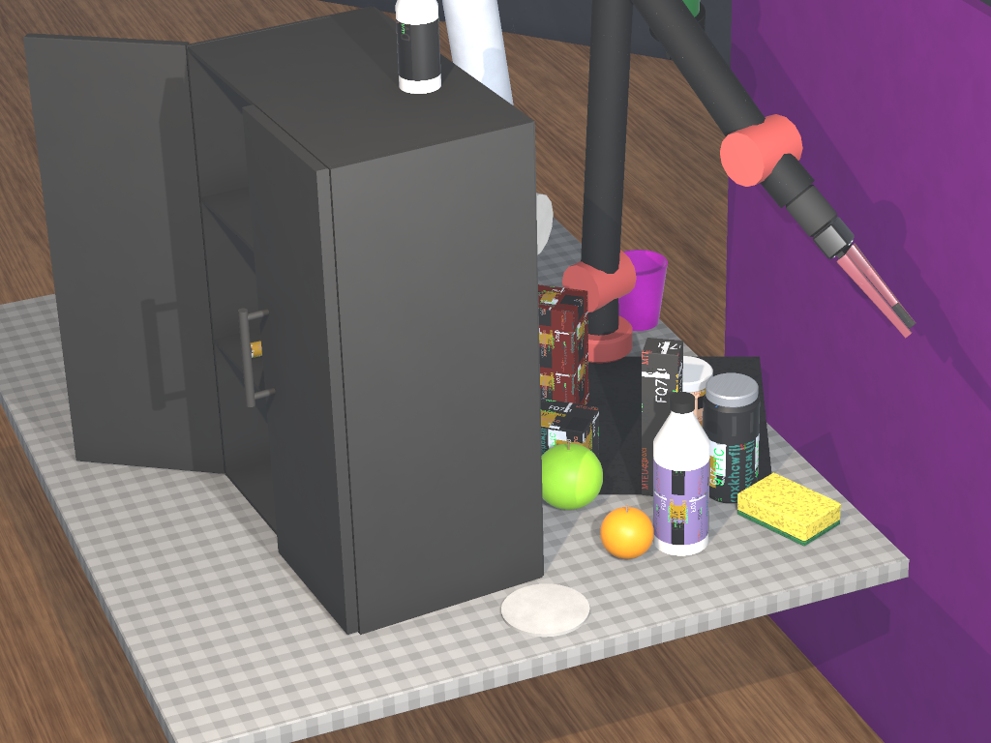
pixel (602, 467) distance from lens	3.2 m
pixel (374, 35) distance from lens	2.9 m
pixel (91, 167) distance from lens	3.0 m
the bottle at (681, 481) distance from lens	2.9 m
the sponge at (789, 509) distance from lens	3.0 m
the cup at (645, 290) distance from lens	3.5 m
